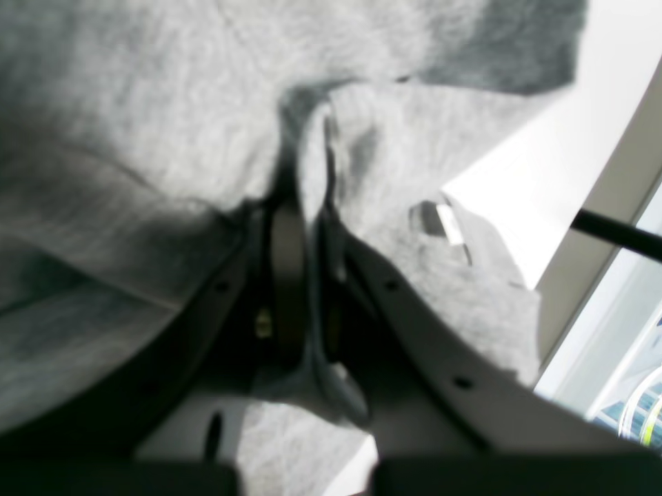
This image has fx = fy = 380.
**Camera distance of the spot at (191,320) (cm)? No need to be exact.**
Its depth is about 7 centimeters.

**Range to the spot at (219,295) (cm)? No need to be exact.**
Maybe 8 centimeters.

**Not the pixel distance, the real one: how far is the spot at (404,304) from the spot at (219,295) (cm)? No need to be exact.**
Estimated: 4 centimeters.

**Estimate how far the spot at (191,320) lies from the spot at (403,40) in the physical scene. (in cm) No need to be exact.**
Straight line: 12 centimeters.

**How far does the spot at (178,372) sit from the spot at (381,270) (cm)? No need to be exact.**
Close to 5 centimeters.

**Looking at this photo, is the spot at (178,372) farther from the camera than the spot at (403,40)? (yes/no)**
no

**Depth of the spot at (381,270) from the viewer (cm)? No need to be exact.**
Close to 9 centimeters.

